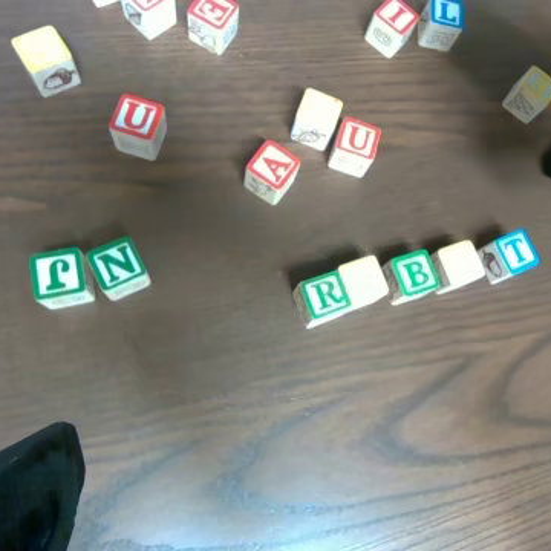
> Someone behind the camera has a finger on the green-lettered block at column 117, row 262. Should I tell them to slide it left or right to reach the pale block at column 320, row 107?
right
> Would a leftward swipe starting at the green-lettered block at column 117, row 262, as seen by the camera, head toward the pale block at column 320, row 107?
no
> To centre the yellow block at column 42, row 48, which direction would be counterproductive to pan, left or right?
right
